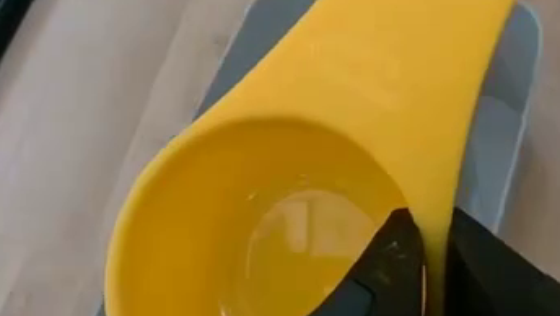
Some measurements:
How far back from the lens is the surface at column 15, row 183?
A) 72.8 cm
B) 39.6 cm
B) 39.6 cm
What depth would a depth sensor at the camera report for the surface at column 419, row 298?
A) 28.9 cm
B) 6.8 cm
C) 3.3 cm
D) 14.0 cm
B) 6.8 cm
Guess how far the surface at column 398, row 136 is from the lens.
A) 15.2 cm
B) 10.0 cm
B) 10.0 cm
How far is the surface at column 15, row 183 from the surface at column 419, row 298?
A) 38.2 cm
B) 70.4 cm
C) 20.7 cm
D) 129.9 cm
A) 38.2 cm
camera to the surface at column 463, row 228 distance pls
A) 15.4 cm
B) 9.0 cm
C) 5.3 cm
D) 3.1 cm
B) 9.0 cm
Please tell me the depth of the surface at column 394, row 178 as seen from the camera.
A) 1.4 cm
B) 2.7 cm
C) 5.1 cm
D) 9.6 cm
D) 9.6 cm
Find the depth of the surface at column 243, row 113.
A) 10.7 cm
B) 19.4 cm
A) 10.7 cm
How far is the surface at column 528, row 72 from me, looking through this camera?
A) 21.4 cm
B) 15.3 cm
A) 21.4 cm
